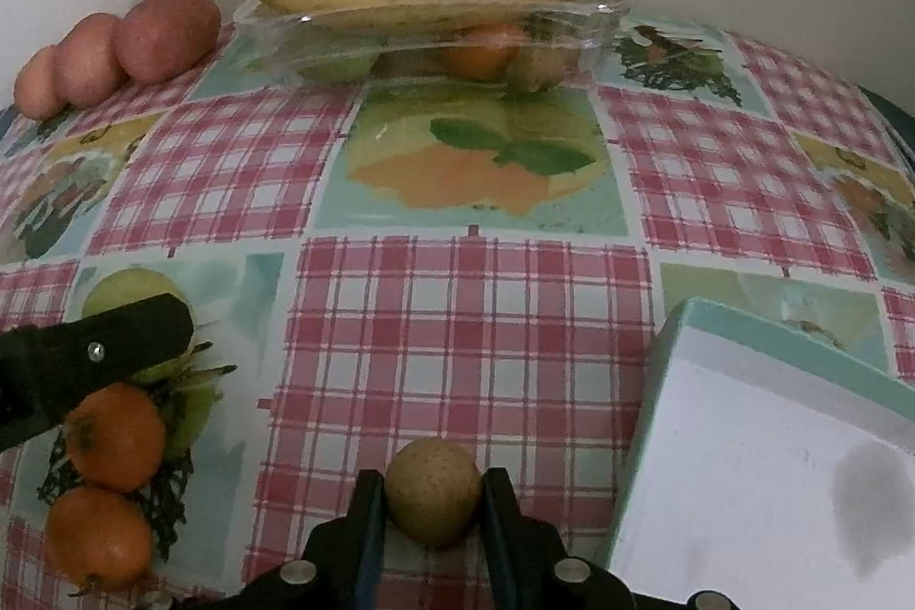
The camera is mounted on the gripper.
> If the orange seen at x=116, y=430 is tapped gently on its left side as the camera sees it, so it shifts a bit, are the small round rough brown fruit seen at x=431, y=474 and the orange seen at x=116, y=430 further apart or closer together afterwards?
closer together
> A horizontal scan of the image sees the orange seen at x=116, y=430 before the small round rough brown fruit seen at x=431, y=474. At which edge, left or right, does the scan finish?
right
